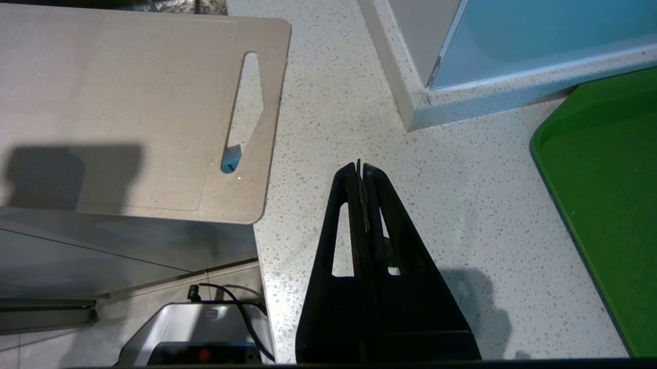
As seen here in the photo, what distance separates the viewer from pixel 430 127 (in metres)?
0.322

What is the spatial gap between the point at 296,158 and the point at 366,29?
16.6 centimetres

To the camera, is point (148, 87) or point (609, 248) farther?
point (148, 87)

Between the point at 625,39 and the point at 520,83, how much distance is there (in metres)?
0.091

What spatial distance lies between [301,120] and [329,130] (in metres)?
0.032

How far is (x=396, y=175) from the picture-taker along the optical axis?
30.9 cm

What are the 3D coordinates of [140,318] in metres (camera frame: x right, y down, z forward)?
(-0.646, 0.451, 1.118)

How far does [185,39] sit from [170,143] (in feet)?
0.429

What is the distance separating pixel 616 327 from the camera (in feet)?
0.882

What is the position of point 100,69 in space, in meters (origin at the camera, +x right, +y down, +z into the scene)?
(-0.252, -0.128, 0.360)

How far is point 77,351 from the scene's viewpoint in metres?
1.083

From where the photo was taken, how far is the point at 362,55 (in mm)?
350

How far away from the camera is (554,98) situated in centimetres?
32.5

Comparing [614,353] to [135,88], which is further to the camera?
[135,88]

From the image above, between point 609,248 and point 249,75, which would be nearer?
point 609,248

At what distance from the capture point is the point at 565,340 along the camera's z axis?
265 millimetres

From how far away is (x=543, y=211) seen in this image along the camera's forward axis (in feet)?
0.984
